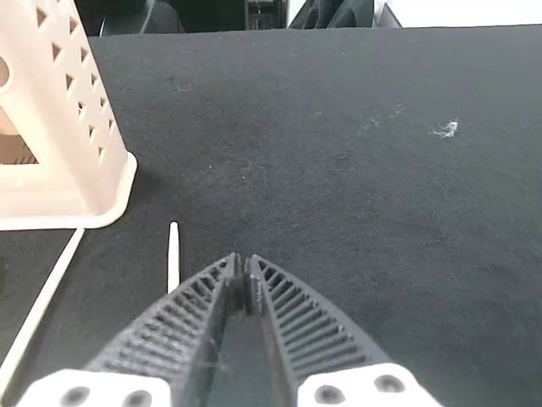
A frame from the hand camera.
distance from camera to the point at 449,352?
It's roughly 19.0 cm from the lens.

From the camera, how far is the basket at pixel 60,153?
Its depth is about 19.5 cm.

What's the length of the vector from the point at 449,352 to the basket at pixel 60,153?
They're about 21.8 cm apart.

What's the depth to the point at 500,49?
About 34.8 cm.

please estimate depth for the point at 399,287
Estimated at 21.1 cm.

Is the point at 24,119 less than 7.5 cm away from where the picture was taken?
No.

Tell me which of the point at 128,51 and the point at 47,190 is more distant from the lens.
The point at 128,51.

